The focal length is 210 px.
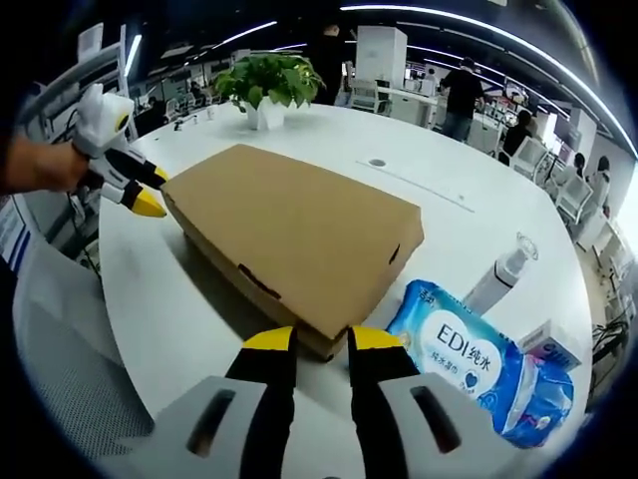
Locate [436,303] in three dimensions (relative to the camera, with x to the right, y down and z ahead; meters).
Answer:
(0.113, 0.066, 0.173)

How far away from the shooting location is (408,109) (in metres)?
2.401

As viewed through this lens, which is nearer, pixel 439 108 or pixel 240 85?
pixel 240 85

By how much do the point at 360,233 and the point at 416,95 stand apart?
3.443 metres

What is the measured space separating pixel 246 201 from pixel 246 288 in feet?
0.286

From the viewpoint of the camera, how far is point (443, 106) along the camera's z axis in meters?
2.051

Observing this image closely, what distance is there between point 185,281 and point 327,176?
8.68 inches

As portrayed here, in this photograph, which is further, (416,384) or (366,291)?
(366,291)

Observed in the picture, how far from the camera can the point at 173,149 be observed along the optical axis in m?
0.620

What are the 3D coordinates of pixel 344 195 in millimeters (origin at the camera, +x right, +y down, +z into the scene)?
(23, -39, 195)

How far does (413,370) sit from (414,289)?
0.431ft

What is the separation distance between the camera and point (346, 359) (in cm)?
17.3

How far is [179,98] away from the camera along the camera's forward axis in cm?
394.9

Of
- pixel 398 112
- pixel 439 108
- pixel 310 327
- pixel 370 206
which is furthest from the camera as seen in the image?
pixel 398 112

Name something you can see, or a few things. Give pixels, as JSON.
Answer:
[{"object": "pump bottle", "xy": [502, 267]}]

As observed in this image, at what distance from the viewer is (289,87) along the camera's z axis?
0.537 m

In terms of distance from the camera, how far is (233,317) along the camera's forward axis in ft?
0.657

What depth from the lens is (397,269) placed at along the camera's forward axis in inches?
6.51
